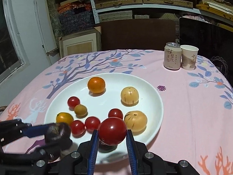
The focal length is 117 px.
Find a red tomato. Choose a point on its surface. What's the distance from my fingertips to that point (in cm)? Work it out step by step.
Where the fingertips would meet: pixel (114, 136), depth ≈ 12.9 cm
Red tomato: pixel (112, 133), depth ≈ 11.1 cm
Ahead = object depth − fingertip depth = 11.1 − 12.9 = -1.8 cm
Right of the fingertips ≈ -0.2 cm
Down from the fingertips ≈ -0.8 cm
Distance = √(ahead² + right² + down²) = √((-1.8)² + (-0.2)² + (-0.8)²) = 2.0 cm
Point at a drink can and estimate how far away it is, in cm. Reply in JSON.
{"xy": [172, 55], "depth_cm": 33.9}
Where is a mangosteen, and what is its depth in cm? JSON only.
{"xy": [59, 131], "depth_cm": 15.0}
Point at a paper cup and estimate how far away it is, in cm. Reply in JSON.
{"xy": [189, 57], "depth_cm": 32.5}
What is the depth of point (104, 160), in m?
0.151
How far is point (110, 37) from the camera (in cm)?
118.6
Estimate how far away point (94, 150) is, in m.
0.093
